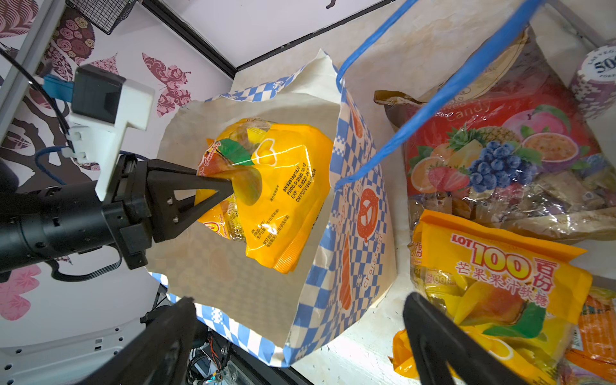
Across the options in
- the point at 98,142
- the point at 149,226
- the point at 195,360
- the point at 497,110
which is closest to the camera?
the point at 98,142

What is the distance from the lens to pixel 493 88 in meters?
0.258

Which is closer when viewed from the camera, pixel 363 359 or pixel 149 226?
pixel 149 226

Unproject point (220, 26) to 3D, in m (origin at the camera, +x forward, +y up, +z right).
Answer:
(0.699, 0.472, -0.252)

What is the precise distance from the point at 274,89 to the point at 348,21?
0.438 m

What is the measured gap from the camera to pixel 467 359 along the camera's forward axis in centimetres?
6.1

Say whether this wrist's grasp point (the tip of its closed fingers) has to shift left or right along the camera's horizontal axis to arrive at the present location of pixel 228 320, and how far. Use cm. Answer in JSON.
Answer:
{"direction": "left", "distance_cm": 5.3}

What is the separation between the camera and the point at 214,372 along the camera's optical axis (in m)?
0.452

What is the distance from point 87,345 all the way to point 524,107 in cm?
65.7

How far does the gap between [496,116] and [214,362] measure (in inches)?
24.49

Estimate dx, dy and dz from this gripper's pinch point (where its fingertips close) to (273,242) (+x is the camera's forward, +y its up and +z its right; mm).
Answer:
(106, -2, -22)

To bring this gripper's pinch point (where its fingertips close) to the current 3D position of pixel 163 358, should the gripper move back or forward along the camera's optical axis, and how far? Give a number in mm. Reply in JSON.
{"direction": "back", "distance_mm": 19}

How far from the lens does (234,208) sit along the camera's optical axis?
249 mm

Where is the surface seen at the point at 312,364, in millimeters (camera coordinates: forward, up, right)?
(352, -279, 22)

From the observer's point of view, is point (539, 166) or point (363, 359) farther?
point (363, 359)

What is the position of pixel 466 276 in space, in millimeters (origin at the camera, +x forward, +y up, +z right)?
(194, -79, 151)

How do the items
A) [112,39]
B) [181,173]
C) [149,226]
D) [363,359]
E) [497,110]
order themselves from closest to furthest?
1. [149,226]
2. [181,173]
3. [497,110]
4. [363,359]
5. [112,39]

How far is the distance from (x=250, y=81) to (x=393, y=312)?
0.731m

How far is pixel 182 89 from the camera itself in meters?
0.746

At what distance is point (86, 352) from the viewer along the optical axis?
12.91 inches

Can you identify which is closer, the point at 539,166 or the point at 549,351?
the point at 549,351

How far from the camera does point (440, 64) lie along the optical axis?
0.364 meters

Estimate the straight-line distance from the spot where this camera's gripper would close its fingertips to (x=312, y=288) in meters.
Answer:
0.041

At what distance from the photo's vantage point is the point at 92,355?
33.0 centimetres

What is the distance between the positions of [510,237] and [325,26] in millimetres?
612

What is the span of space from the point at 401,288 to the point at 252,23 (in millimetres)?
750

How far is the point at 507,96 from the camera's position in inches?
9.49
